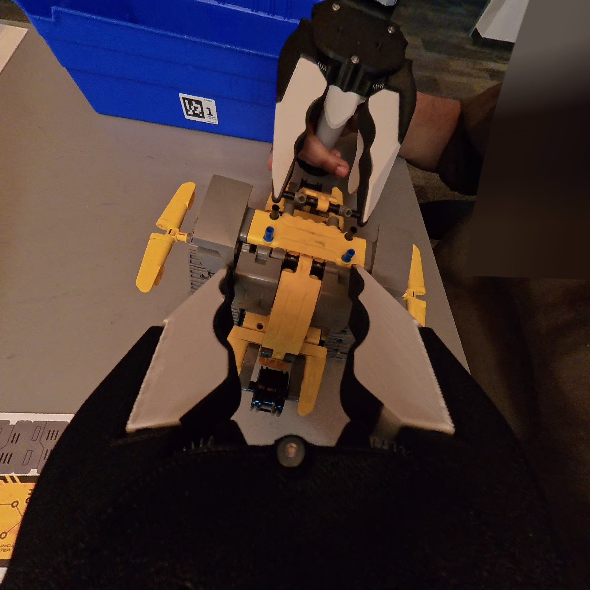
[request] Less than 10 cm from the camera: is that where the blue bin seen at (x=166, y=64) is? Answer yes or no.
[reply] no
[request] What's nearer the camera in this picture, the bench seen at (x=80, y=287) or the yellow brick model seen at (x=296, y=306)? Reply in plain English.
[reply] Closer: the yellow brick model
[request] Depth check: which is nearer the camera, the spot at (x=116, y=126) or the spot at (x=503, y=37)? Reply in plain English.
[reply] That's the spot at (x=116, y=126).
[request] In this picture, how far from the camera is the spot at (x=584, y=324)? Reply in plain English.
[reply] Roughly 18.5 cm.
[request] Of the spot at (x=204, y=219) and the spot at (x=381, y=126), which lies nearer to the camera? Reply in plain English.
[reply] The closer one is the spot at (x=204, y=219).
